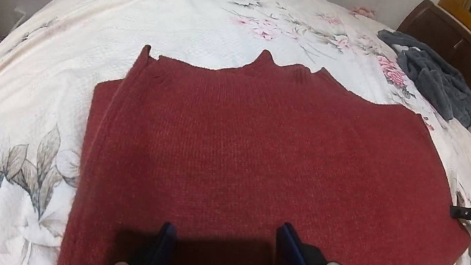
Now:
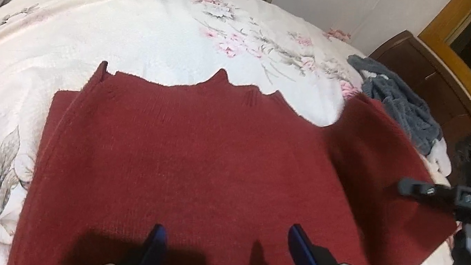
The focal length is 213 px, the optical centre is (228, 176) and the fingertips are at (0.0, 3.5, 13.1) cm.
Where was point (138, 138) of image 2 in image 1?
[196, 120]
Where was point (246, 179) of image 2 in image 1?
[313, 154]
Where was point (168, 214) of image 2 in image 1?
[240, 194]
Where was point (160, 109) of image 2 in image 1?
[212, 91]
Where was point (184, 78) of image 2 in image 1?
[228, 63]
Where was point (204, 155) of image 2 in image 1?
[269, 132]
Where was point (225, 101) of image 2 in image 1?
[275, 80]
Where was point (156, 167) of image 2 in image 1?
[220, 146]
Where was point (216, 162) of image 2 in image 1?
[282, 137]
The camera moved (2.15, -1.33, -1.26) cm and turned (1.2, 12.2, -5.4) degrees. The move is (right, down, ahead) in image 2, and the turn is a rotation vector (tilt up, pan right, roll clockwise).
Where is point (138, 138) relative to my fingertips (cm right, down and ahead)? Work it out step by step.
Match in image 1: (196, 120)
Lens distortion: small
Corrected for the turn = (196, 120) rotated by (-1.2, -12.2, 5.4) degrees = (153, 117)
Parallax in y = 117 - 138 = -21 px
Pixels from centre = 117 - 176 = -59 px
Depth = (focal length * move down - pixels from centre * move ahead) / parallax = (213 * (-1.33) - (-59) * (-1.26)) / (-21) = (-283.29 - 74.34) / (-21) = -357.63 / (-21) = 17.0 cm
Right of the camera ~ -7.7 cm
Down from the camera ~ -3.3 cm
Offset = (right, down, depth) - fingertips = (-7.7, -3.3, 17.0) - (0.0, 3.5, 13.1) = (-7.7, -6.8, 3.9) cm
Would the fingertips close on that exact spot? no
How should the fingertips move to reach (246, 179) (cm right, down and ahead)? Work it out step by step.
Match in image 1: (313, 154)
Lens distortion: too large to triangulate
Depth ~ 20.5 cm
Right of the camera = (x - centre x) * depth / focal length = (246 - 228) * 20.5 / 213 = 1.7 cm
Down from the camera = (y - centre y) * depth / focal length = (179 - 176) * 20.5 / 213 = 0.3 cm
Offset = (right, down, depth) - fingertips = (1.7, 0.3, 20.5) - (0.0, 3.5, 13.1) = (1.7, -3.2, 7.4) cm
Would the fingertips close on that exact spot? no
